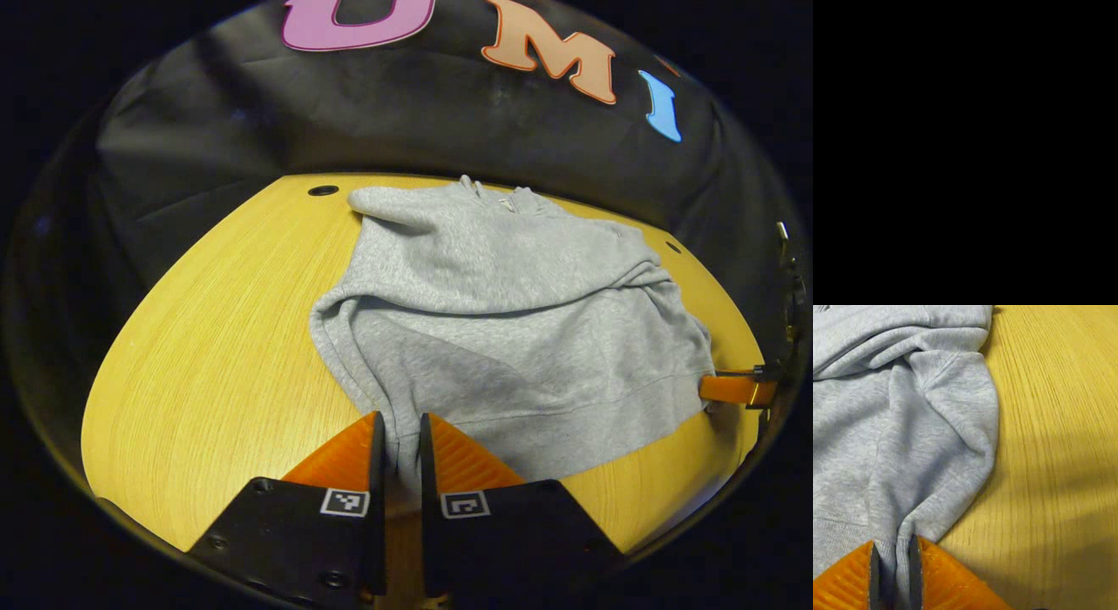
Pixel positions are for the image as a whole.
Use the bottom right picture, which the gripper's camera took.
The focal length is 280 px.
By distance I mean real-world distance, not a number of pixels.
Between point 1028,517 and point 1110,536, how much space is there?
5.8 cm

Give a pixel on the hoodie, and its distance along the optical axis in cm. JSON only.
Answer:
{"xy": [827, 412], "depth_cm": 17.8}

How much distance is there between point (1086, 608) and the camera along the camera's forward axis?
0.124 meters

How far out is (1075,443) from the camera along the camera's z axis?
18.5 cm

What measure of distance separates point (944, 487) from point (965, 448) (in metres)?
0.034

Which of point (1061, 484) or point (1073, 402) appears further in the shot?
point (1073, 402)

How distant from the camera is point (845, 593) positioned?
87mm

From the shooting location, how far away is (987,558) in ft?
0.469

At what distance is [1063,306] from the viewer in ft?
1.029

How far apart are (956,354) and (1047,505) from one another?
14.0 cm

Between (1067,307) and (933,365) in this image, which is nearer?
(933,365)

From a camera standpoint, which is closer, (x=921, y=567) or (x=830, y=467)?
(x=921, y=567)

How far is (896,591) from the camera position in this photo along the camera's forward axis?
11.5 centimetres

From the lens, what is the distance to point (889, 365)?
210 millimetres

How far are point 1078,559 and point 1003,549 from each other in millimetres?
47

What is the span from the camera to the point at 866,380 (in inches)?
8.08

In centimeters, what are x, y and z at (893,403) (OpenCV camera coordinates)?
(-4.9, -4.2, 17.8)

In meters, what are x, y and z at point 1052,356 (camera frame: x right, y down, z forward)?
(0.090, -0.106, 0.242)
